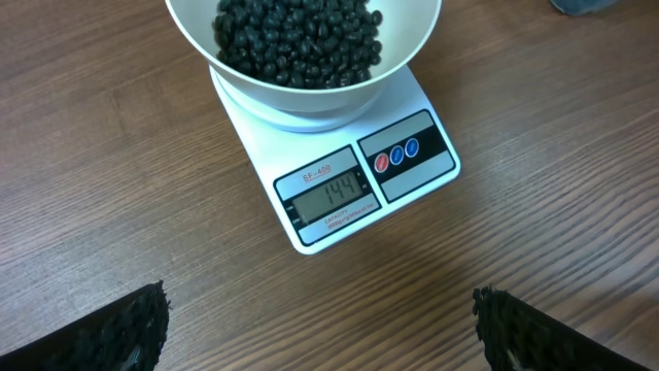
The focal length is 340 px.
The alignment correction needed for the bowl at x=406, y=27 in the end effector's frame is 5.3 cm to the right and 7.0 cm up.
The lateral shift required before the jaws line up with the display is 0.7 cm to the right.
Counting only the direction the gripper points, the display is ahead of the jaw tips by 15.6 cm.
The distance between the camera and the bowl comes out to 23.3 cm.
